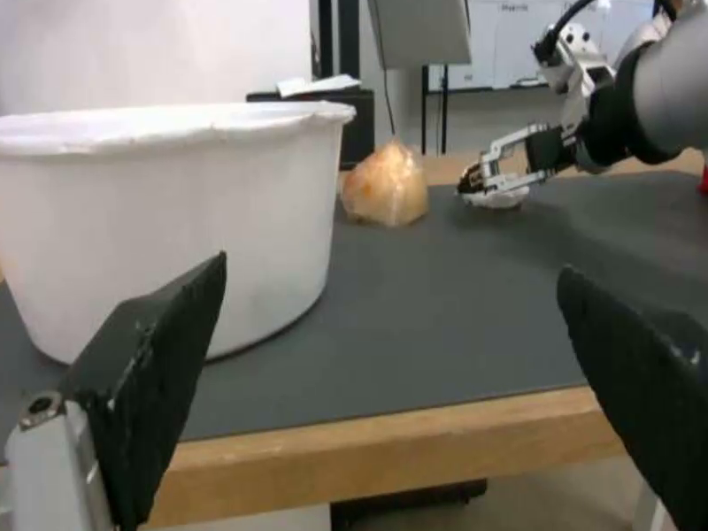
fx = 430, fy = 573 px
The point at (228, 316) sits 24.1 cm from the camera.
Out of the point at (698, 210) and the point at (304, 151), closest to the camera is the point at (304, 151).
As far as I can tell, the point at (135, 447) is 8.4 cm from the camera.
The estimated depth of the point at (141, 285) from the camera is 21.7 cm.
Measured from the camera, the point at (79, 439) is 7.1 cm away.
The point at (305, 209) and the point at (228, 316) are 6.3 cm apart.
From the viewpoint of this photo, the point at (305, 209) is 25.2 cm away.
